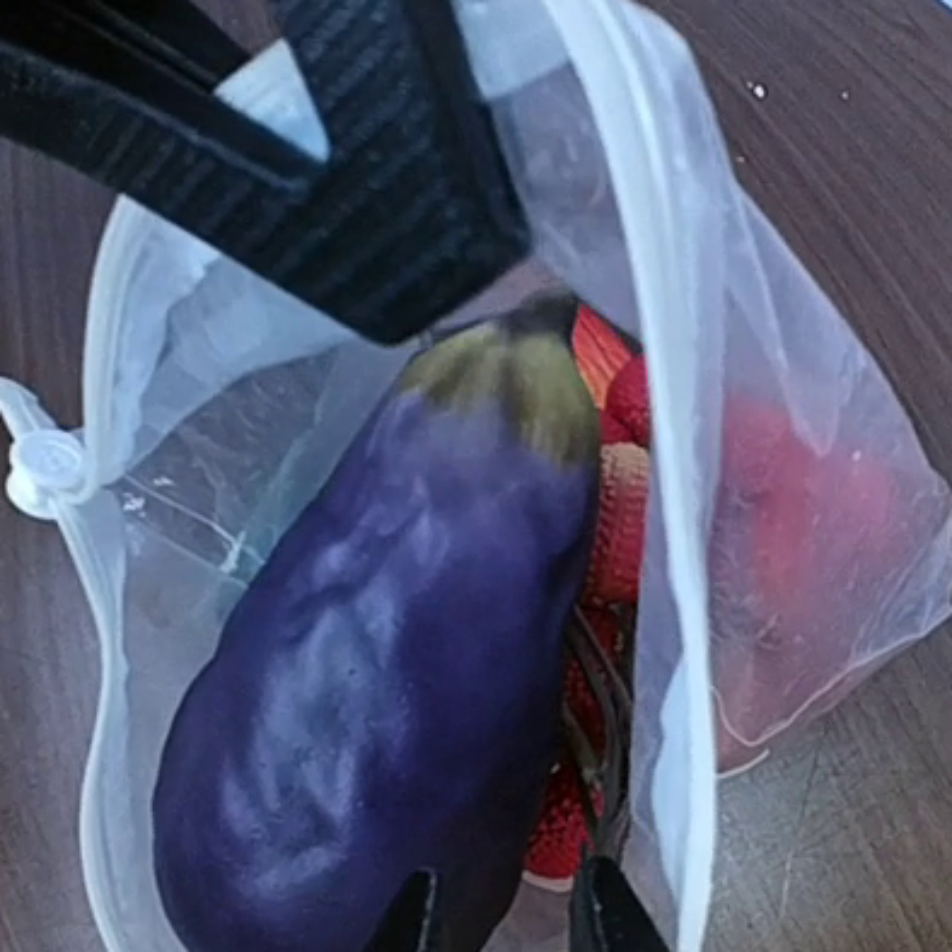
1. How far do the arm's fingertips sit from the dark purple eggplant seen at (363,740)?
The gap is 4.4 cm.
